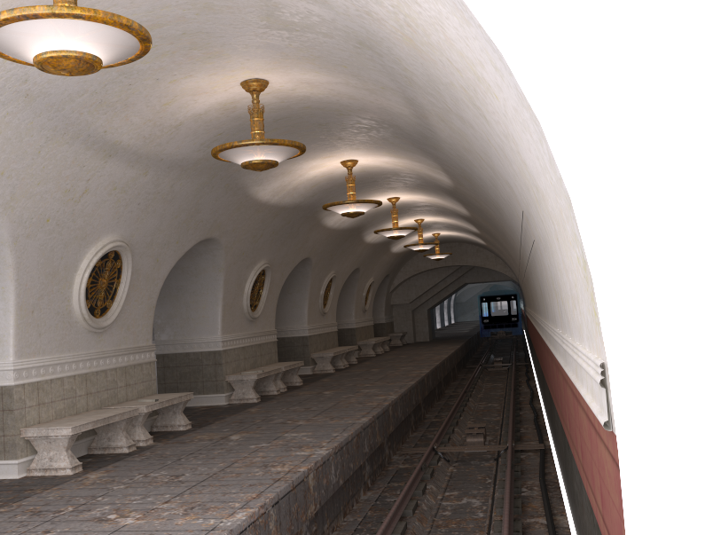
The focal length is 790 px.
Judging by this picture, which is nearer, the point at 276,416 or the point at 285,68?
the point at 285,68

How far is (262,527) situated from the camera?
6.29 m

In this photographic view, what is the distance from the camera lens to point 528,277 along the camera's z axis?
1328 cm

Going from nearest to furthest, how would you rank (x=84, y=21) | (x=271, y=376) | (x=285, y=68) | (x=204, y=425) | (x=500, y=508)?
(x=84, y=21), (x=285, y=68), (x=500, y=508), (x=204, y=425), (x=271, y=376)

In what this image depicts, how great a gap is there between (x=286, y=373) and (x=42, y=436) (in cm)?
900

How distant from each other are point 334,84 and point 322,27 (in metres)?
2.03

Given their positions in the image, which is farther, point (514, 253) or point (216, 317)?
point (514, 253)

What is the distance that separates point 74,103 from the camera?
7.34m

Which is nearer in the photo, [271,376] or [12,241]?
[12,241]

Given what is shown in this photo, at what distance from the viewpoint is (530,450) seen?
1323 centimetres

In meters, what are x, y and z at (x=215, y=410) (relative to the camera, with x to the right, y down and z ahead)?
(-2.39, 2.42, 13.29)

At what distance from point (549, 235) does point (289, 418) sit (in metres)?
7.46

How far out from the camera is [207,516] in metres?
6.05

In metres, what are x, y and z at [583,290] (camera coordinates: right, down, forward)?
(0.99, 0.10, 3.43)

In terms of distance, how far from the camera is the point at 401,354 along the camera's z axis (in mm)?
25817

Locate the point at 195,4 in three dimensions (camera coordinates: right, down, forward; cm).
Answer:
(-127, -208, 621)

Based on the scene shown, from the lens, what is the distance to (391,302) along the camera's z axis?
33.2 meters

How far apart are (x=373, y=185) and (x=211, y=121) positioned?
6.88 metres

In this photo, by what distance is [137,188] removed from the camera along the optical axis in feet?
31.7

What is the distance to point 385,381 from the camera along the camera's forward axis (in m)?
16.4

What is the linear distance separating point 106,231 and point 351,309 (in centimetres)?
1668

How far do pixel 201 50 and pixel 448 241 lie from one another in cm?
2460

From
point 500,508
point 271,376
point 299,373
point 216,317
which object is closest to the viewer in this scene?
point 500,508
